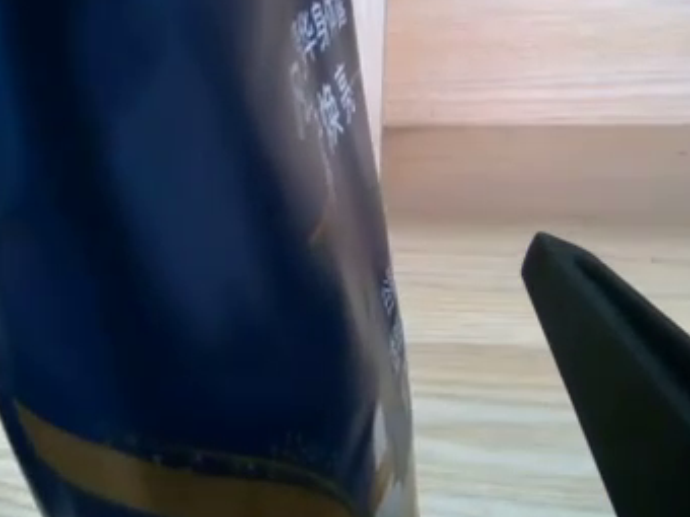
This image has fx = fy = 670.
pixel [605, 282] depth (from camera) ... 11.2cm
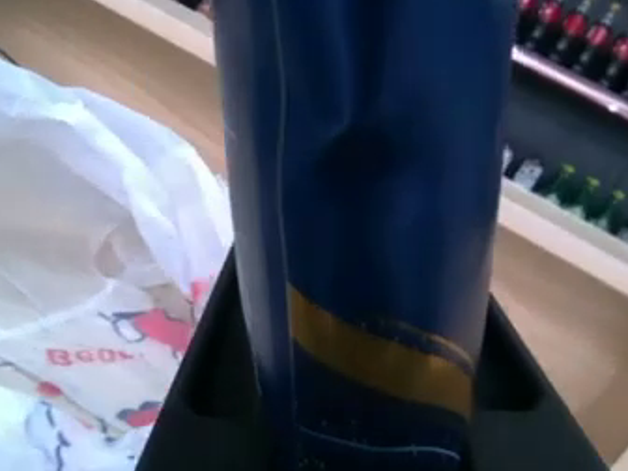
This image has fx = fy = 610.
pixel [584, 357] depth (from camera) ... 55.7cm
